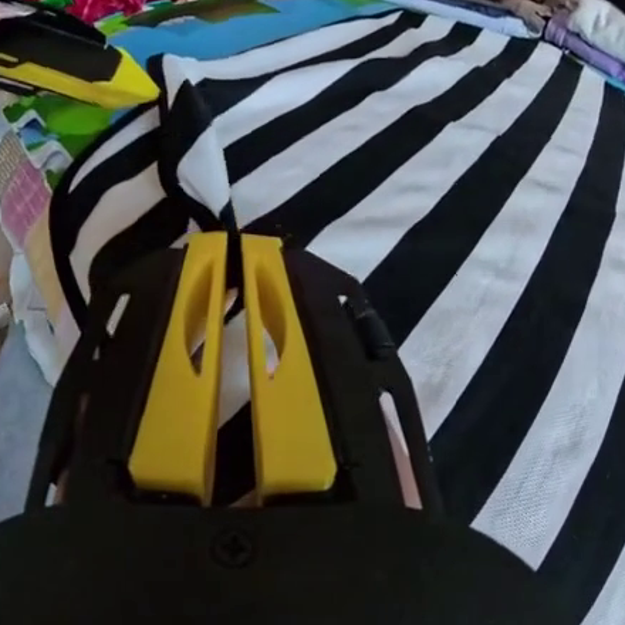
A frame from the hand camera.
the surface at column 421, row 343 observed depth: 220 millimetres
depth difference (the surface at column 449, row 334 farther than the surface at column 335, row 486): 155 millimetres
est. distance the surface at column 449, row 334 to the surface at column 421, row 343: 18 millimetres
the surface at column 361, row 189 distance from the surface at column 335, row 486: 249 millimetres
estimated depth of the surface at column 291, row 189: 280 millimetres
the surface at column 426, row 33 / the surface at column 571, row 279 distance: 447 millimetres
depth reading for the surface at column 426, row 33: 489 millimetres
